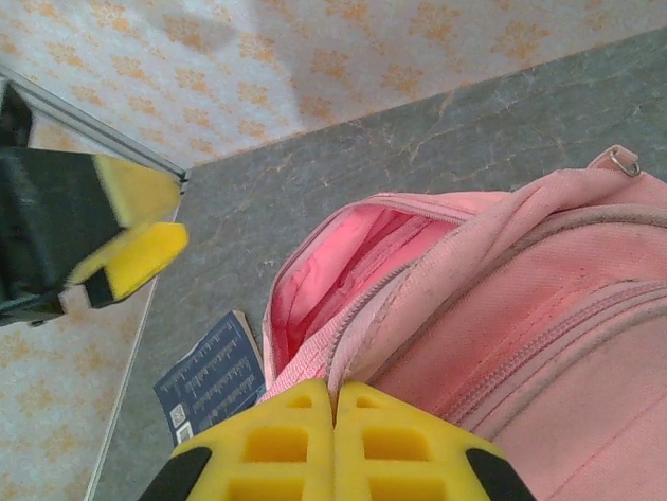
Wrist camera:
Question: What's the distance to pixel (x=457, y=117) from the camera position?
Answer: roughly 49.8 centimetres

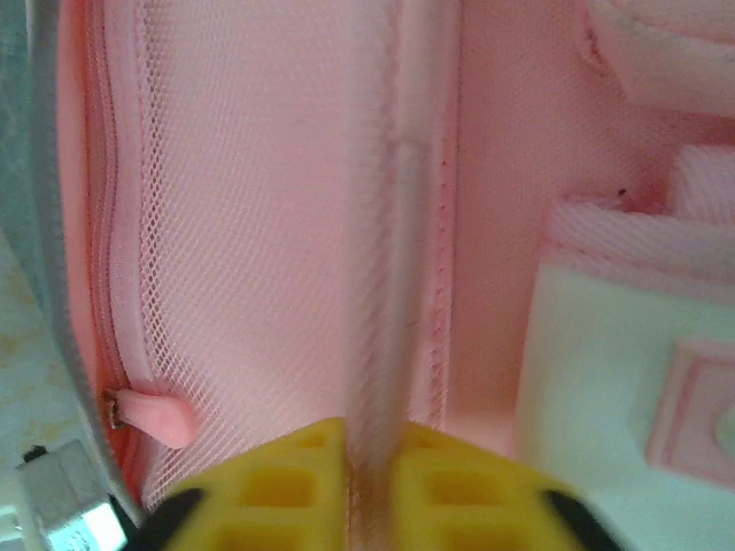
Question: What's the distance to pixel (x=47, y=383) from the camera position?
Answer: roughly 65.5 centimetres

